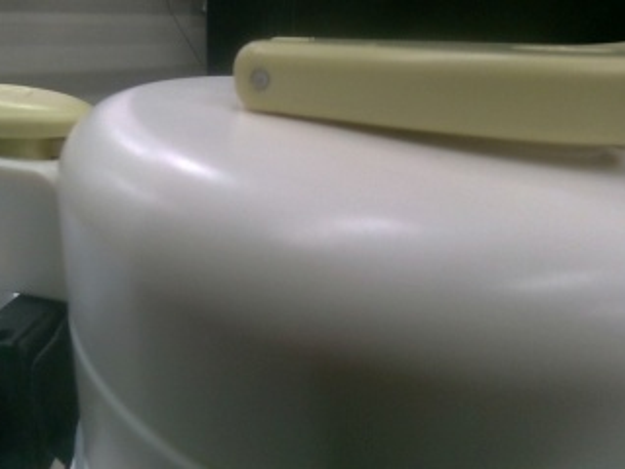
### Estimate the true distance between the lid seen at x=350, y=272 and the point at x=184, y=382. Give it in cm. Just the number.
2.5

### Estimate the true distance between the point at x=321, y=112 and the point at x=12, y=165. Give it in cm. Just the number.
5.1

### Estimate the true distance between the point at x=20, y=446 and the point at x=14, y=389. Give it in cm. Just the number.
1.0

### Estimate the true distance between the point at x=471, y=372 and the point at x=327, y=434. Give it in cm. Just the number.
1.7

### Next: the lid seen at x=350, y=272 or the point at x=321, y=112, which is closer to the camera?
lid seen at x=350, y=272

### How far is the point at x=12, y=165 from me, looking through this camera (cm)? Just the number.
6.5

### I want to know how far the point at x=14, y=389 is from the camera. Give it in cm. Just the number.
5.8

